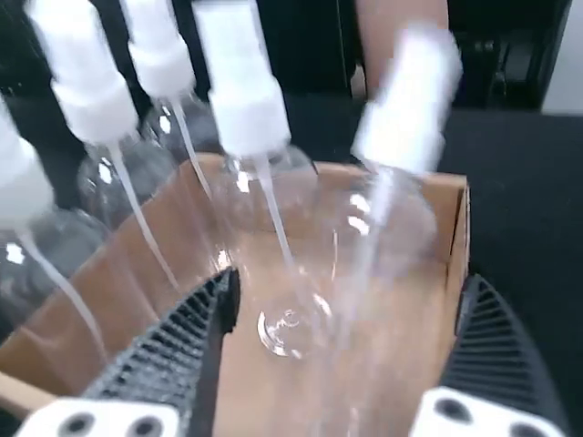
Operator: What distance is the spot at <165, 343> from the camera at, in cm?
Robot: I'd estimate 9.4cm.
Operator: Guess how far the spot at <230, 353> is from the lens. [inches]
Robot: The camera is 7.8in from the spot at <230, 353>.
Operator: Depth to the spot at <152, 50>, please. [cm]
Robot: 16.0cm from the camera.
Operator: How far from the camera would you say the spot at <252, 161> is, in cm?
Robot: Looks like 13.8cm.
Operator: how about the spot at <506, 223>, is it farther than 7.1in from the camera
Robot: yes
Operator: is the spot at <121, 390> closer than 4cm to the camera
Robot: no
